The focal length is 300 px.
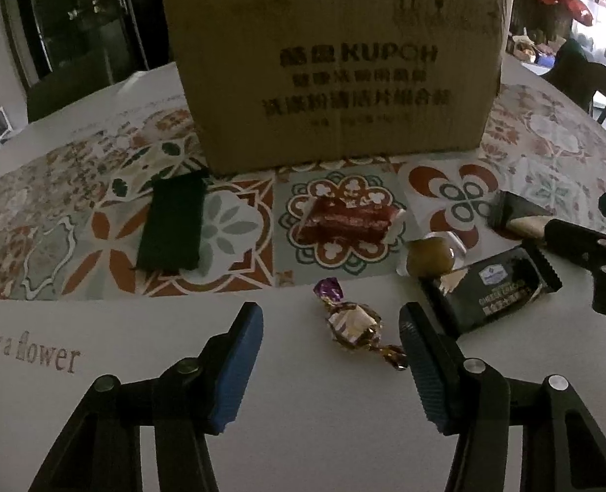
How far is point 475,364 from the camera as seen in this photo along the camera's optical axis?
0.228 feet

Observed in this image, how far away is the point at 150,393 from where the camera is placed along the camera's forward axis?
71 mm

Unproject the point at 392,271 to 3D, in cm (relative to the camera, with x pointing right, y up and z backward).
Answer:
(4.9, -1.4, -16.2)

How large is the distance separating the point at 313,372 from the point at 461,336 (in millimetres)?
75

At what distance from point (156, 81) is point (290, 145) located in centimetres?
44.2

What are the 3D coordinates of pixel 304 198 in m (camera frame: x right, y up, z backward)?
(0.001, 0.032, -0.205)

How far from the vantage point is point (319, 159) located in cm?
22.2

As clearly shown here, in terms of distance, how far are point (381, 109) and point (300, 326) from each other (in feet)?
0.50

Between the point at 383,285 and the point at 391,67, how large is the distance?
136mm

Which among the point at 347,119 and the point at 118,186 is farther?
the point at 118,186

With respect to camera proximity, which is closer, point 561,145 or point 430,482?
point 430,482

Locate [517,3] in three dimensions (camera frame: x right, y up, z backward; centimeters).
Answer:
(161.9, 188.6, -130.0)

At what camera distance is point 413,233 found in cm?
17.6

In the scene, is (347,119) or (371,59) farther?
(347,119)

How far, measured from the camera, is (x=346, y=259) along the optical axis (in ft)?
0.56

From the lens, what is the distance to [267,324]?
0.15 m

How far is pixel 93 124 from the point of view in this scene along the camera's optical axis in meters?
0.39

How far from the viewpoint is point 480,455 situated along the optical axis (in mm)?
42

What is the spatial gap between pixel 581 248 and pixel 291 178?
0.20 m

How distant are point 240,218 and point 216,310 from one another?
2.71 inches

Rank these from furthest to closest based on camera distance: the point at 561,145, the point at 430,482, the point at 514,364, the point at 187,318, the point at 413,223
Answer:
the point at 561,145 > the point at 413,223 > the point at 187,318 > the point at 514,364 > the point at 430,482

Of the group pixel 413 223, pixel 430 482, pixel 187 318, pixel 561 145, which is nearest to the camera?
pixel 430 482

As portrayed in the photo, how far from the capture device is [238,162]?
218 mm
